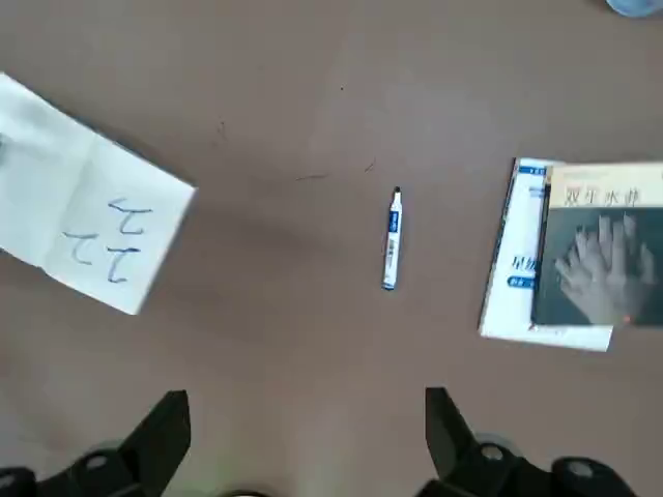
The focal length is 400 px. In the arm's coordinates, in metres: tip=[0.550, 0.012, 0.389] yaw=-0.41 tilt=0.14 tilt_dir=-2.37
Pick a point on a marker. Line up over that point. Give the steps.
Marker: pixel (392, 252)
Where the gripper would land: (342, 221)
Offset right in the image ≈ 0.065 m
Offset up in the image ≈ -0.038 m
Image right, in the arm's axes = (cos(yaw), sin(yaw)) = (cos(-0.41), sin(-0.41)) = (0.917, -0.399)
Image up, in the arm's axes = (-sin(yaw), cos(yaw)) = (0.399, 0.917)
Move = offset right × image right + offset up × image up = 0.065 × (0.917, -0.399) + (-0.038) × (0.399, 0.917) = (0.044, -0.061) m
New position = tip + move = (0.550, 0.012) + (0.044, -0.061) = (0.594, -0.049) m
Length of the move = √(0.044² + (-0.061)²) = 0.075 m
Already lined up (within 0.02 m)? 0.075 ≥ 0.02, so no
